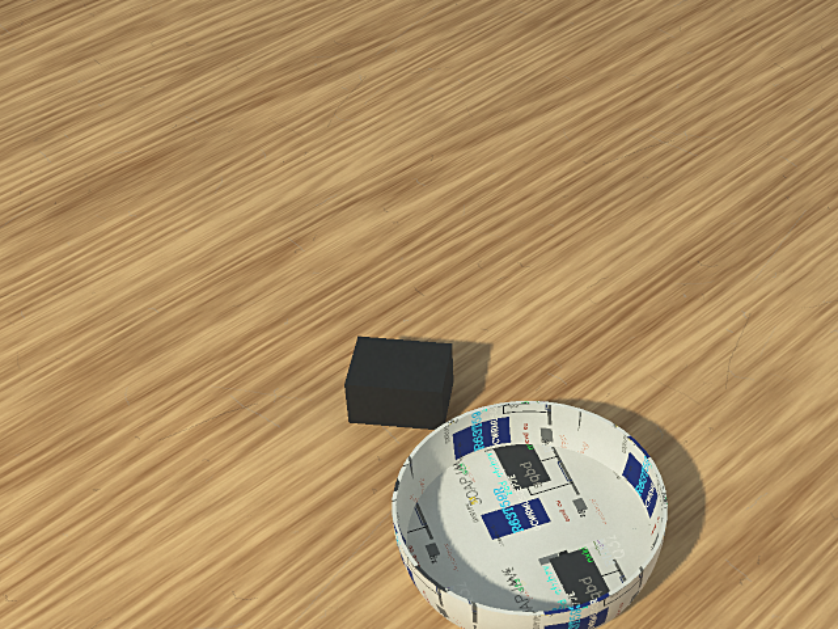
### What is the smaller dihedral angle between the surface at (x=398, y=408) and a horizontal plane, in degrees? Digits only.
90

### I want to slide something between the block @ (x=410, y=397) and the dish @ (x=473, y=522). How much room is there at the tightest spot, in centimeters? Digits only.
1.6

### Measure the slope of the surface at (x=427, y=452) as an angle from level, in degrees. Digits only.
86

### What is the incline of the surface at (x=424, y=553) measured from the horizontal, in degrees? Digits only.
0

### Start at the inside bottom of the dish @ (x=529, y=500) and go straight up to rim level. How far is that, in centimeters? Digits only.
2.2

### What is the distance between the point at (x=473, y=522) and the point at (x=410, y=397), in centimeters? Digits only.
6.4

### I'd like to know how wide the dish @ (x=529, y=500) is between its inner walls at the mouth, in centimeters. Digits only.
10.7

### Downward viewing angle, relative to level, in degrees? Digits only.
43

